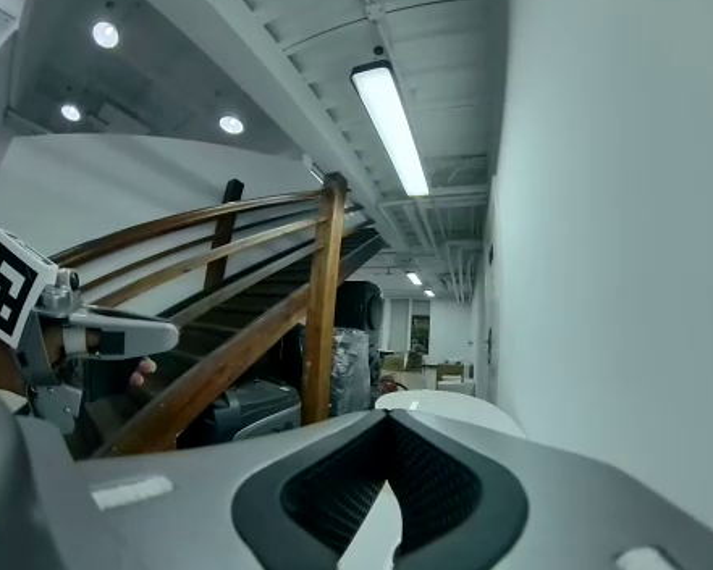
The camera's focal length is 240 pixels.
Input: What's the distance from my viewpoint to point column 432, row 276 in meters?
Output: around 4.07 metres
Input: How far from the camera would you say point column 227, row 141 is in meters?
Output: around 2.58 metres
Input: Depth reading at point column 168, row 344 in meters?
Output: around 0.19 metres
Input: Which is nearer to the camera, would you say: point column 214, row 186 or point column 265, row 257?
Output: point column 214, row 186
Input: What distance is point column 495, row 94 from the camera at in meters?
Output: around 1.04 metres
